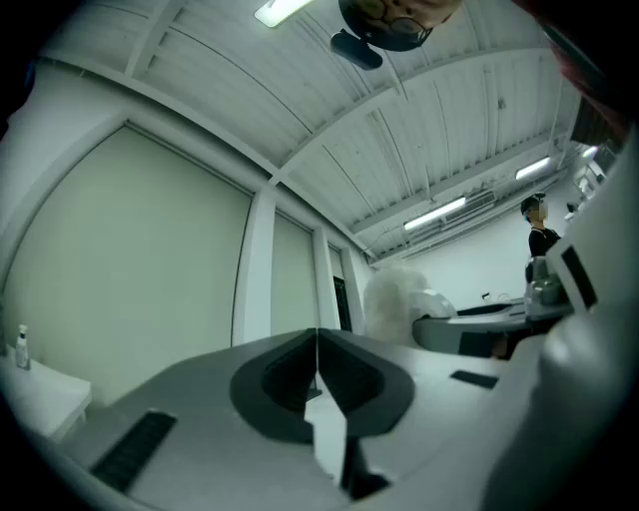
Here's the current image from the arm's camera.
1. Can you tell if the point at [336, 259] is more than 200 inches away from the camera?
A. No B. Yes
A.
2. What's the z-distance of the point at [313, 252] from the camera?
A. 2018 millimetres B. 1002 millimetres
A.
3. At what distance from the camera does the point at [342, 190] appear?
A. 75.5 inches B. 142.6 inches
A.
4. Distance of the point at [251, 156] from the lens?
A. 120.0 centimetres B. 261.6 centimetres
A.
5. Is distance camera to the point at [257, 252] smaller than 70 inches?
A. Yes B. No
A.
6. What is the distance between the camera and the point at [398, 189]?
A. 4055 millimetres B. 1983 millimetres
B.
